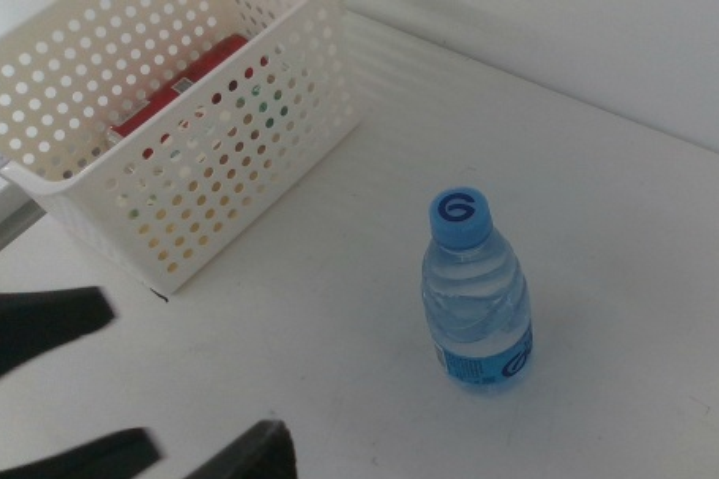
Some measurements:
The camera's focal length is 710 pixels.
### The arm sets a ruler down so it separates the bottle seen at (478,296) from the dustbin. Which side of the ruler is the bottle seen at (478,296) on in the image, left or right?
Right

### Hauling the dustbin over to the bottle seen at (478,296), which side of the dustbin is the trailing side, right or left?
Left

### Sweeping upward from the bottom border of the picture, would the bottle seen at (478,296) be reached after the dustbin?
No

